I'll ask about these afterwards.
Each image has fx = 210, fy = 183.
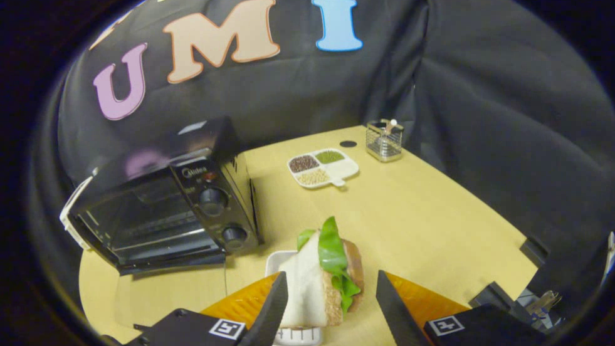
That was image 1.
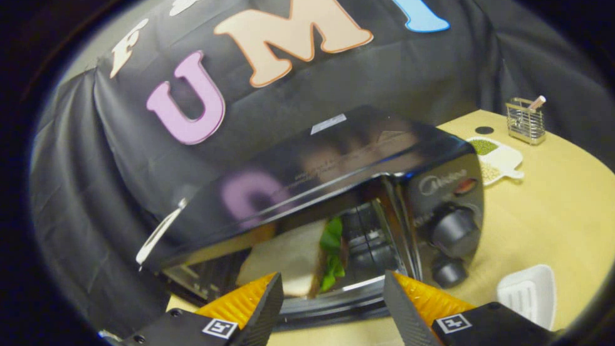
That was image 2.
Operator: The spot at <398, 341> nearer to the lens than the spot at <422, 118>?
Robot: Yes.
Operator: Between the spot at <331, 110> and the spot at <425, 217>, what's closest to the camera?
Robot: The spot at <425, 217>.
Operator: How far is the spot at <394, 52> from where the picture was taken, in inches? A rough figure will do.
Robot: 17 inches.
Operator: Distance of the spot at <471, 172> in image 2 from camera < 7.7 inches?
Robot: Yes.
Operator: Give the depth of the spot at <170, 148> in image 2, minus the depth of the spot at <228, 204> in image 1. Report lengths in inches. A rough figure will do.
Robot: 13 inches.
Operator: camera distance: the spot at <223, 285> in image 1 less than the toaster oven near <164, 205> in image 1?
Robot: Yes.
